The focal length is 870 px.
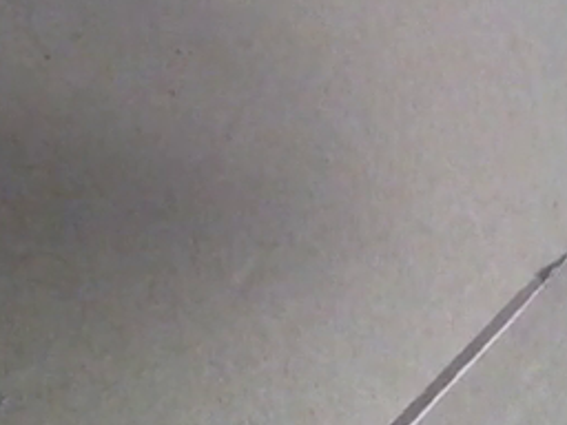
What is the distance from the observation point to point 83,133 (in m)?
0.10

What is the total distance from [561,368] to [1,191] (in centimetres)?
12.3

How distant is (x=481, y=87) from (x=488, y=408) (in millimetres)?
58

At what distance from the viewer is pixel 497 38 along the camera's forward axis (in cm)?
16.9

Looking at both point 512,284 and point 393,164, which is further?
point 512,284

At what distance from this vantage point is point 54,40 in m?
0.10

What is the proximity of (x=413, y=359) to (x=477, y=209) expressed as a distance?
3.3cm

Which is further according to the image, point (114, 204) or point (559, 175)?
point (559, 175)

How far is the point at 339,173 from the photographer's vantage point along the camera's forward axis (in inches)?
5.20

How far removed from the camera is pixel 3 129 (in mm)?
94

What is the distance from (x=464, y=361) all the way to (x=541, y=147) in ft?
0.17

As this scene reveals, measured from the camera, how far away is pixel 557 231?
17.8 centimetres

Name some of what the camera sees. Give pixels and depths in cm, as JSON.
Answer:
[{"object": "box", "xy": [182, 109], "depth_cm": 11.2}]

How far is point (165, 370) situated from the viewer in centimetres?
10.5

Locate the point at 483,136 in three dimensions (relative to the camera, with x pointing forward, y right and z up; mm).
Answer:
(162, 37, 14)

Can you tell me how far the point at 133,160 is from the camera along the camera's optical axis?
0.11 metres

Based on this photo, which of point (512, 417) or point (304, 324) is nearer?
point (304, 324)

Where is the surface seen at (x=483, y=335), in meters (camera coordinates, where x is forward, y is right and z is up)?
(0.155, 0.035, -0.022)
